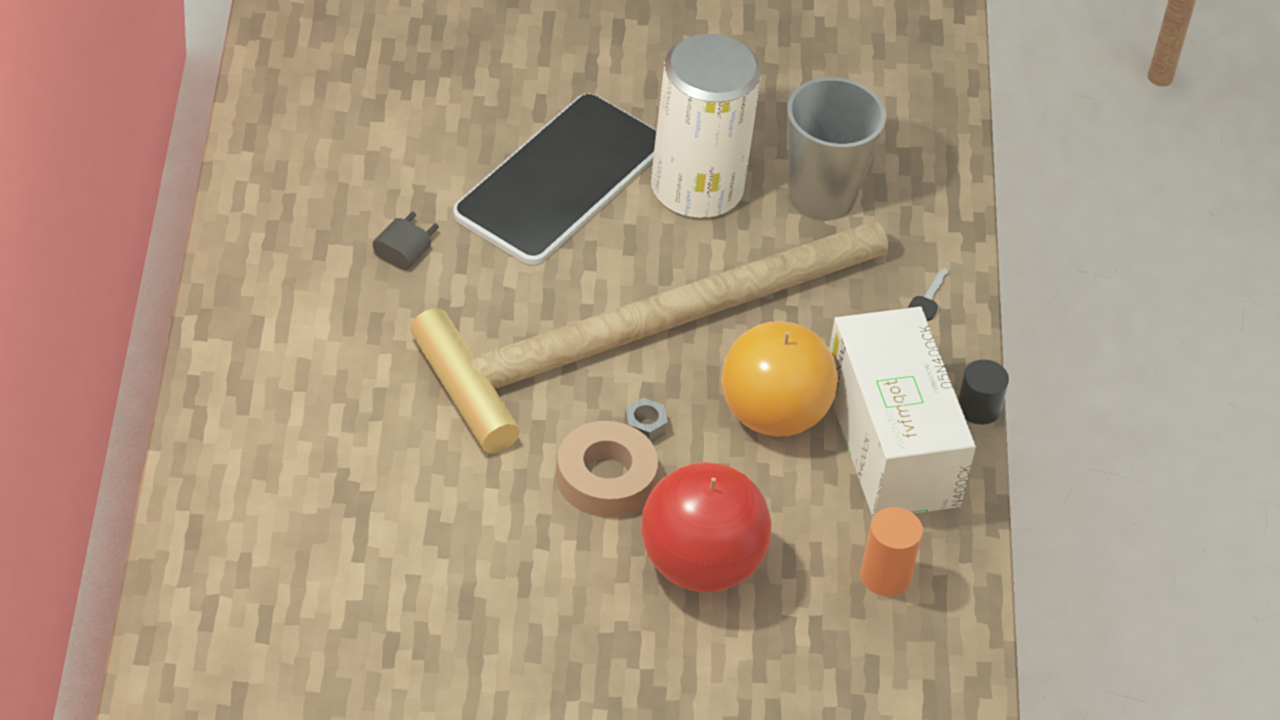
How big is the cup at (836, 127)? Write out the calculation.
Actual span ≈ 9.8 cm
Opposite edges: (836, 78), (836, 218)
Span in pixels = 218 - 78 = 140 px
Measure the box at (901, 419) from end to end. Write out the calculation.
Actual span ≈ 13.7 cm
Opposite edges: (864, 314), (934, 510)
Span in pixels = √((934 - 864)² + (510 - 314)²) = 208 px
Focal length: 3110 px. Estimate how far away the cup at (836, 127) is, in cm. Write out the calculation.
Distance = focal length · actual span / span in pixels = 3110 · 9.8 / 140 = 217.7 cm
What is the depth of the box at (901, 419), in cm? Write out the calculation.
Distance = focal length · actual span / span in pixels = 3110 · 13.7 / 208 = 204.8 cm
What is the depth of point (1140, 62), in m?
3.300
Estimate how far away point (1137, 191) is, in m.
3.172
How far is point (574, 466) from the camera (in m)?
2.004
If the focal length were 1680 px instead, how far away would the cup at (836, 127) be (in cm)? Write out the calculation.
Distance = focal length · actual span / span in pixels = 1680 · 9.8 / 140 = 117.6 cm
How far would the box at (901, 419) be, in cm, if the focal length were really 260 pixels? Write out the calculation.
Distance = focal length · actual span / span in pixels = 260 · 13.7 / 208 = 17.1 cm
